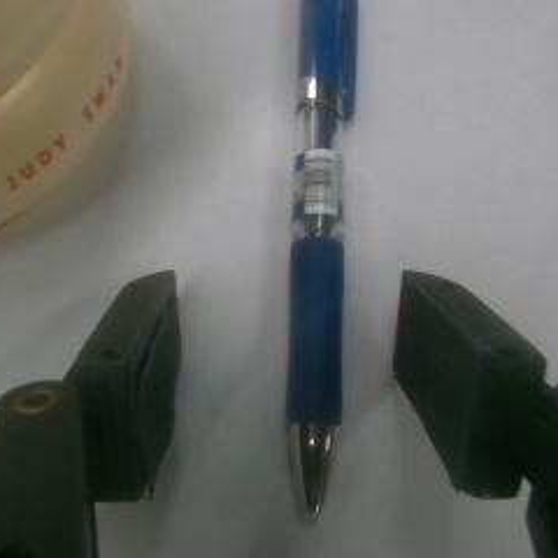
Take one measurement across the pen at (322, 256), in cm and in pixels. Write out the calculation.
True size: about 1.1 cm
Edges: (292, 255), (343, 257)
Size in the image = sqrt((343 - 292)^2 + (257 - 255)^2) = 51 px
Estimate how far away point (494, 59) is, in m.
0.140
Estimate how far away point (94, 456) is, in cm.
6.8
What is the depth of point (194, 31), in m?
0.136
